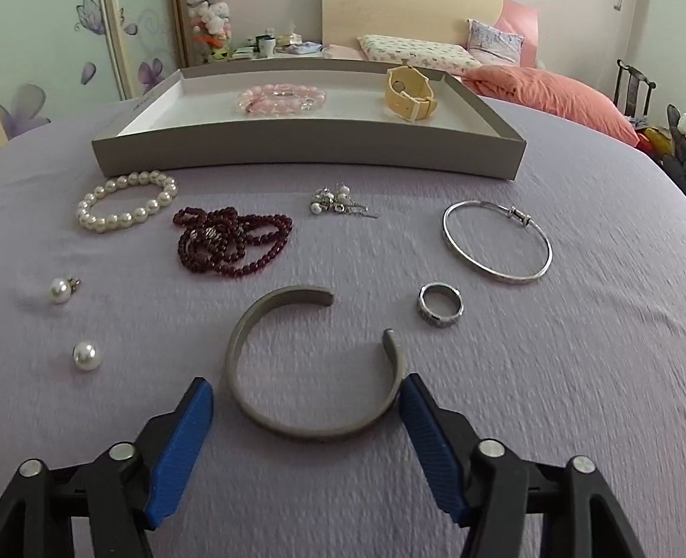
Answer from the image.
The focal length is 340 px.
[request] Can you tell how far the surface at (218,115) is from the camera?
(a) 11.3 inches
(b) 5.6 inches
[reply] (a) 11.3 inches
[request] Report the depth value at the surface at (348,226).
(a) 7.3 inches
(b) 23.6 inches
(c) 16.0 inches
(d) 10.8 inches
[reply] (a) 7.3 inches
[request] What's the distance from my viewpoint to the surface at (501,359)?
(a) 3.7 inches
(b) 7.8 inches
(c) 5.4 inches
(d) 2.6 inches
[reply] (c) 5.4 inches
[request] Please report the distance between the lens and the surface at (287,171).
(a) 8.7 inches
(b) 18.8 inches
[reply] (a) 8.7 inches
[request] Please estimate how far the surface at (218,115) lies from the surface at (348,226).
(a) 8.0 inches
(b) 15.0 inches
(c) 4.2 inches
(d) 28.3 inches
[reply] (a) 8.0 inches
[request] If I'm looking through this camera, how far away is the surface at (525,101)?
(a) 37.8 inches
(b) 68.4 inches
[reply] (a) 37.8 inches
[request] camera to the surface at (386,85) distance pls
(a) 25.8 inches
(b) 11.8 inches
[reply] (b) 11.8 inches
